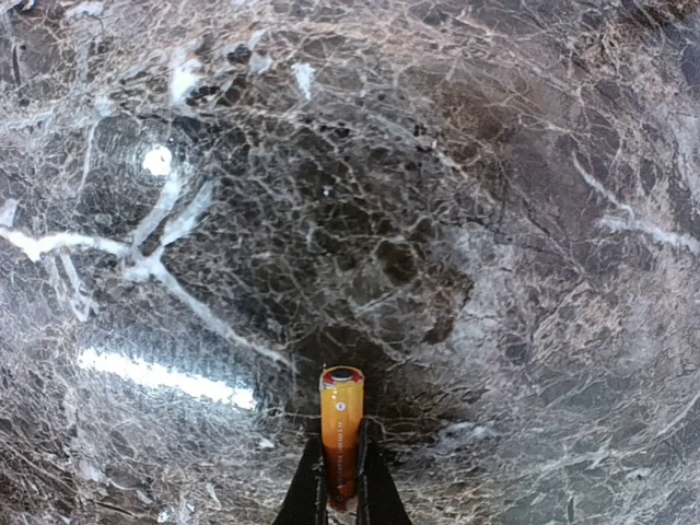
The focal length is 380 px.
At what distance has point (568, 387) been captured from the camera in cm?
9.1

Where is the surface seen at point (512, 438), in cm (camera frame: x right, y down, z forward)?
(5.1, 5.1, 9.4)

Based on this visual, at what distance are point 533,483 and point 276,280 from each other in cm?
10.5

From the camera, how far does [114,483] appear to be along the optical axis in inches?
4.09

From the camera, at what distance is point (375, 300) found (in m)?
0.088

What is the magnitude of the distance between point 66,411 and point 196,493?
5.4 cm

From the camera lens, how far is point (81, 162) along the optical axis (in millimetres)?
84

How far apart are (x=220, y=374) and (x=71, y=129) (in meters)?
0.081

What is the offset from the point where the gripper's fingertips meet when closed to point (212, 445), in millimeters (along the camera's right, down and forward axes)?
(-38, 2, 4)

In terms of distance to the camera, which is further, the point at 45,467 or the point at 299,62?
the point at 45,467

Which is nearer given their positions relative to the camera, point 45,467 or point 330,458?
point 330,458

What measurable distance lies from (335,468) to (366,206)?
6.5cm

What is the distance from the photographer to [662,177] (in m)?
0.079

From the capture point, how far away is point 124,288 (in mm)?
90

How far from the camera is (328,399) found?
3.27 inches

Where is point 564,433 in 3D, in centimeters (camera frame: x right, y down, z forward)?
(7.0, 5.3, 9.4)

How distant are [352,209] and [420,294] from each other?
0.026m

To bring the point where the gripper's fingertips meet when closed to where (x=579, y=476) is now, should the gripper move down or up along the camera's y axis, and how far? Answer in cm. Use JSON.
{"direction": "down", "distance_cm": 2.2}

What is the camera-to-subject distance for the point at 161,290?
8.9 centimetres

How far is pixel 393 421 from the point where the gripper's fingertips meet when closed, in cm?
1.7

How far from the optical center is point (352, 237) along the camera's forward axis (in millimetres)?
86

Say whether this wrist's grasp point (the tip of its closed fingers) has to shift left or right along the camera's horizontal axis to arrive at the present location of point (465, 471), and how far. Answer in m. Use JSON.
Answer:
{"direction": "right", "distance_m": 0.038}

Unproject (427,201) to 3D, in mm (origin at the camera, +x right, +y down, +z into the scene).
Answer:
(20, -14, 84)
